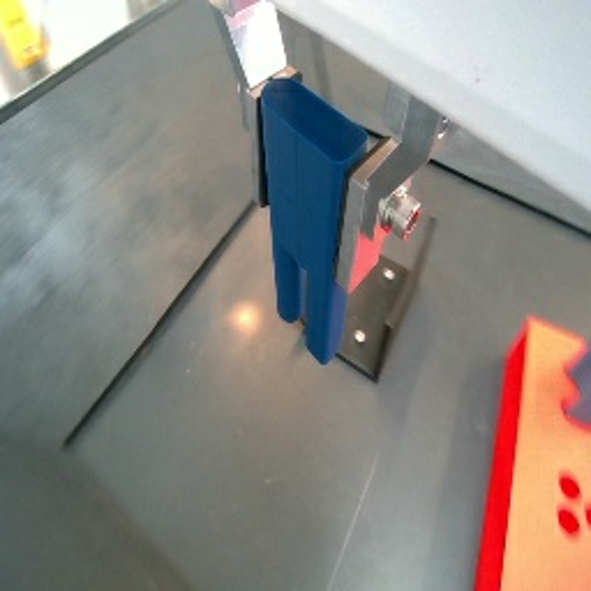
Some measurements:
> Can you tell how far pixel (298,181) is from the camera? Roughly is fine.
Pixel (298,181) is at a depth of 0.13 meters.
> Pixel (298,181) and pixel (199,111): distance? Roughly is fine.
The vector from pixel (298,181) to pixel (199,111) has a length of 0.37 meters.
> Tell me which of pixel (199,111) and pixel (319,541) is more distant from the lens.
Ranking pixel (199,111) and pixel (319,541) by depth, the farther comes out as pixel (199,111).
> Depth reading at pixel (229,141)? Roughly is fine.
From where the picture was taken, pixel (229,141) is about 0.47 meters away.
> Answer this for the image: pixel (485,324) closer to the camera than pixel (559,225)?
Yes
